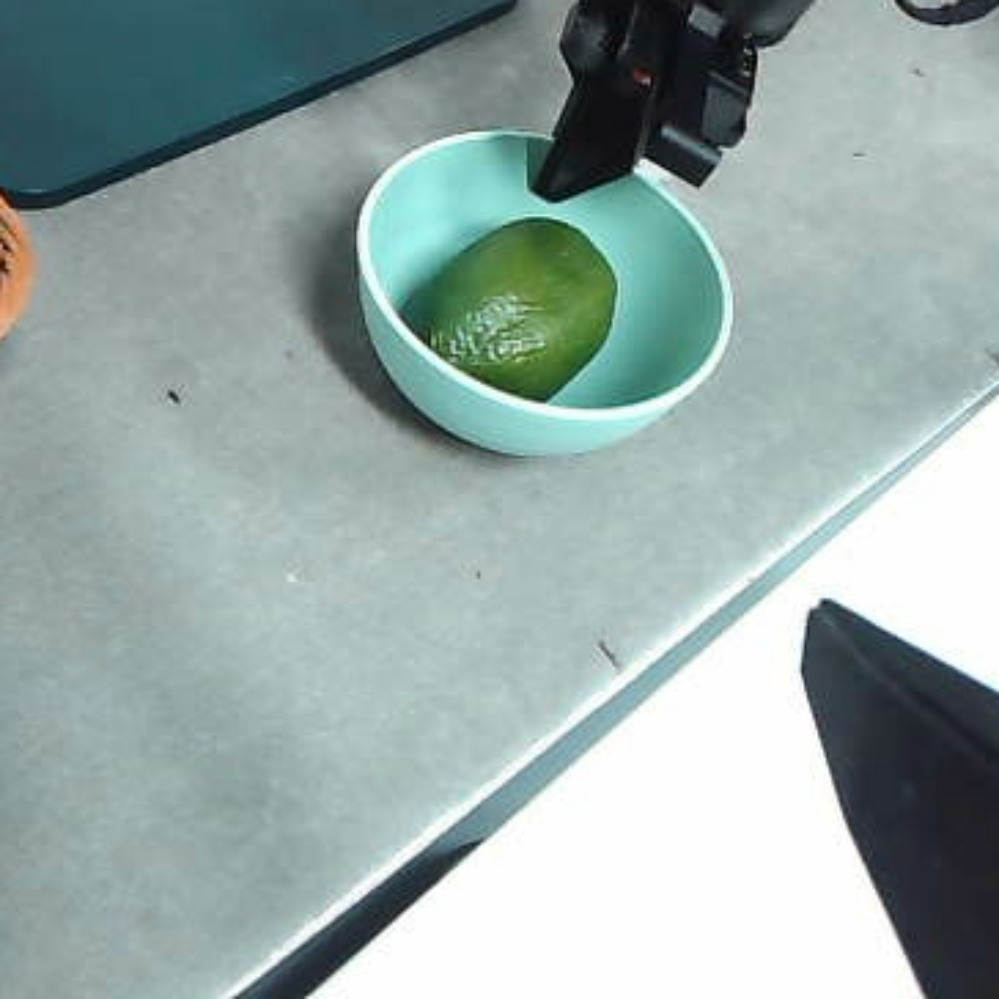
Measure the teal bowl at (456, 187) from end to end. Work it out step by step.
Physical size ≈ 11.9 cm
Edge pixels: (360, 293), (728, 293)
Size in pixels = 728 − 360 = 368 px
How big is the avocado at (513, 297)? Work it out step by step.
Physical size ≈ 5.2 cm
Edge pixels: (467, 251), (581, 366)
Size in pixels = √((581 − 467)² + (366 − 251)²) = 162 px
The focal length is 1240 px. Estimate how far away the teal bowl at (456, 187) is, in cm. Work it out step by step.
Distance from the camera = focal length × physical size ÷ size in pixels = 1240 × 11.9 ÷ 368 = 40.1 cm
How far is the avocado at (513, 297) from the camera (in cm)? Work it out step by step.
Distance from the camera = focal length × physical size ÷ size in pixels = 1240 × 5.2 ÷ 162 = 39.8 cm
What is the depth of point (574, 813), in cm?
35.7
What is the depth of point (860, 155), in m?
0.543
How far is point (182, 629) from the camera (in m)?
0.362
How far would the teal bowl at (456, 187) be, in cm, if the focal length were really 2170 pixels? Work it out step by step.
Distance from the camera = focal length × physical size ÷ size in pixels = 2170 × 11.9 ÷ 368 = 70.2 cm
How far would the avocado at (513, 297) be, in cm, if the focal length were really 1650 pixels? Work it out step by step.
Distance from the camera = focal length × physical size ÷ size in pixels = 1650 × 5.2 ÷ 162 = 53.0 cm
